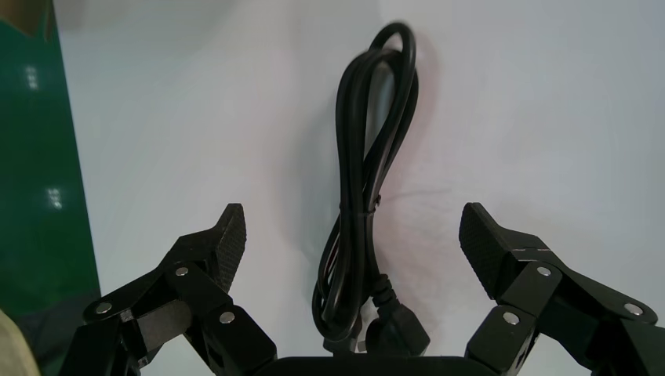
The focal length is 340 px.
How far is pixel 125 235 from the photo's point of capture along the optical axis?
0.35 m

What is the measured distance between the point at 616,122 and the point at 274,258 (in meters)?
0.24

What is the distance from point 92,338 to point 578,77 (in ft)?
0.73

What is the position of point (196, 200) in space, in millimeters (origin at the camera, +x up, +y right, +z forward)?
(-7, -120, 298)

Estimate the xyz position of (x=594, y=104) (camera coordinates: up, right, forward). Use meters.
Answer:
(0.044, 0.131, 0.170)

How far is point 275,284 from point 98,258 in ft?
0.77

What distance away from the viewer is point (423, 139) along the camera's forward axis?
0.674 feet

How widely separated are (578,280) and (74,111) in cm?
42.1

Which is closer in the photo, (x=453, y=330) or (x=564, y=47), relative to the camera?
(x=564, y=47)

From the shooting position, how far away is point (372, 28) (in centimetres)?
20.5

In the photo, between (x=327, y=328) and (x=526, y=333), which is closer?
(x=526, y=333)

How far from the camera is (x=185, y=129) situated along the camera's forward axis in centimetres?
28.6

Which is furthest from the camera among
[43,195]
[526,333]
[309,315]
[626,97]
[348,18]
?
[43,195]

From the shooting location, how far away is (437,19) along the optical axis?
0.19m

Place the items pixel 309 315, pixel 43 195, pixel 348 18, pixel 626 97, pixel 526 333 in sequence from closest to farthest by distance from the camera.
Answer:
1. pixel 526 333
2. pixel 626 97
3. pixel 348 18
4. pixel 309 315
5. pixel 43 195

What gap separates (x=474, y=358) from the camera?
73 millimetres

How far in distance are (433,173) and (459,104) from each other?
43 millimetres

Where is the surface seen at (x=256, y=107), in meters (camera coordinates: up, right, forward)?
(0.063, -0.057, 0.253)

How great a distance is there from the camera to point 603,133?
0.564 feet

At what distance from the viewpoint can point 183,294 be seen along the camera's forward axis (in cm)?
9.6

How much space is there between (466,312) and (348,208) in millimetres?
105

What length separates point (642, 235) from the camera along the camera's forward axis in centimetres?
17.7

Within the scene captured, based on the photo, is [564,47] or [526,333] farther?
[564,47]
